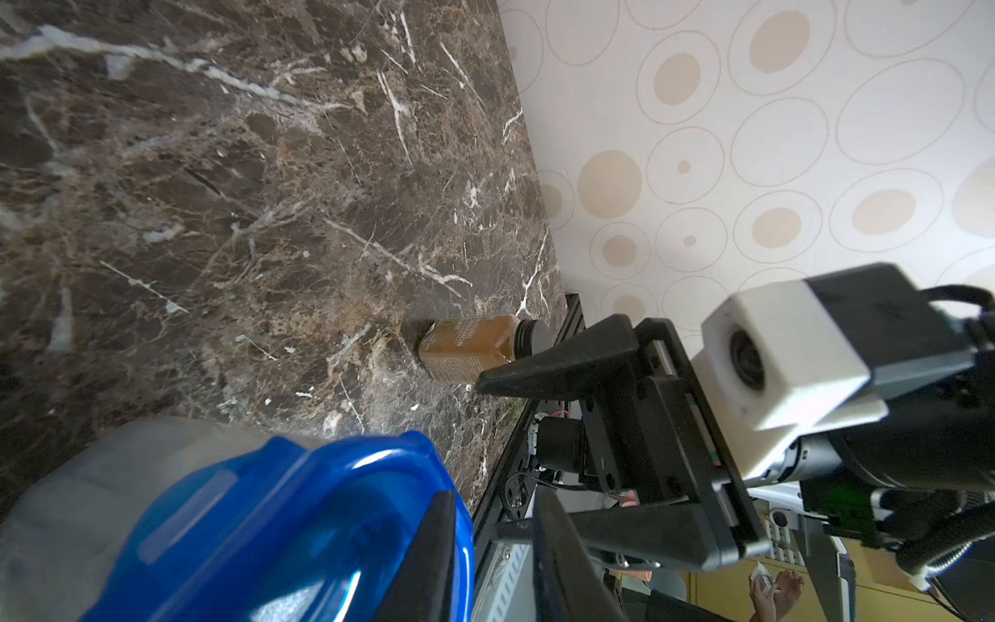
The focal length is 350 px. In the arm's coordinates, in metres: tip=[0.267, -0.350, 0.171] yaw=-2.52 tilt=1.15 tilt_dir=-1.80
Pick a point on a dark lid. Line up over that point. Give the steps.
Dark lid: at (535, 338)
Where the gripper would land: (223, 449)
Offset right in the picture ≈ 0.149 m
Offset up in the picture ≈ 0.060 m
Picture right, in the arm's axes = (cos(yaw), sin(yaw)) = (cos(-2.52), sin(-2.52)) = (-0.813, -0.582)
Picture up, in the arm's axes = (-sin(yaw), cos(yaw)) = (0.582, -0.813)
Move = offset right × picture right + offset up × picture up = 0.149 × (-0.813, -0.582) + 0.060 × (0.582, -0.813) = (-0.086, -0.135) m
Target = tip + move = (0.267, -0.350) + (-0.086, -0.135) = (0.181, -0.485) m
Length of the move = √((-0.086)² + (-0.135)²) = 0.160 m
Lined up before moving (within 0.02 m)? 0.160 ≥ 0.02, so no
